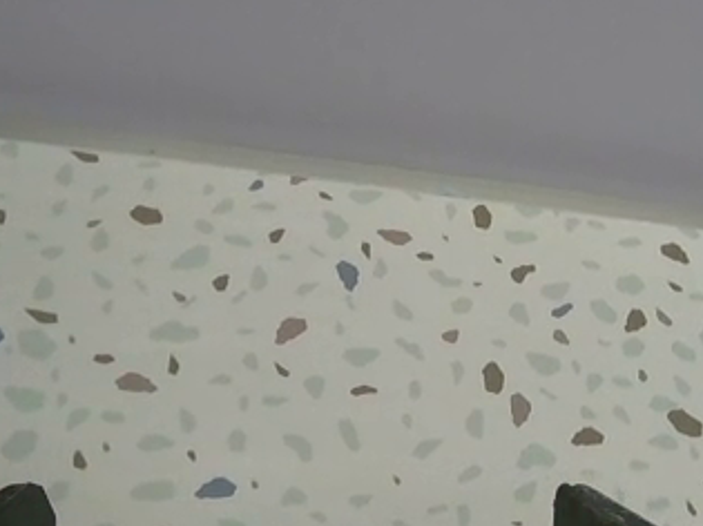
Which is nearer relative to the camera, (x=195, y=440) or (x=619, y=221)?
(x=195, y=440)

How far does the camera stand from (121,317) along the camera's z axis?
18.54 inches

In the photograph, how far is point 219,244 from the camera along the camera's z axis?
1.683ft

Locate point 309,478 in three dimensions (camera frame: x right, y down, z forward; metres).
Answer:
(-0.021, 0.108, 0.429)

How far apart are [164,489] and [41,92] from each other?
0.914ft

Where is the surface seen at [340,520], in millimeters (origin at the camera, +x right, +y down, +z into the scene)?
(-6, 127, 417)

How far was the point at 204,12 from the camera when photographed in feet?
1.669

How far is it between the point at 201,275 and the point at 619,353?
247 mm

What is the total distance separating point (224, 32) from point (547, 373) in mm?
270

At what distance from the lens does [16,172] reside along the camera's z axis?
0.524 metres

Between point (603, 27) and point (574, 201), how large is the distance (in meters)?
0.118

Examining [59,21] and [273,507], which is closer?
[273,507]

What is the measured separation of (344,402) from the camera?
0.459 m

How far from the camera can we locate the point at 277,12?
0.507m

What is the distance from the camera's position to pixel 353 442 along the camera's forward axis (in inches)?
17.54

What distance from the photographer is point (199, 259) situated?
19.83 inches

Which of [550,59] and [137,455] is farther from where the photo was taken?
[550,59]

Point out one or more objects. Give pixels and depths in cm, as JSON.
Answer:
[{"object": "table", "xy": [289, 397], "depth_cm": 45.6}]
